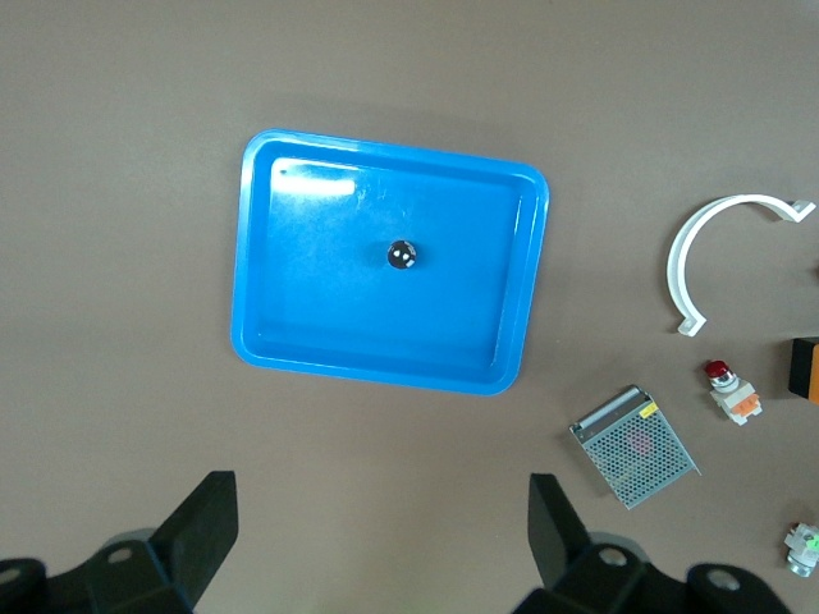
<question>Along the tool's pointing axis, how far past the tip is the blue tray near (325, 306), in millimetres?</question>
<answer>430mm in the pointing direction.</answer>
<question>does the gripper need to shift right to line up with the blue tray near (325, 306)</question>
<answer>no</answer>
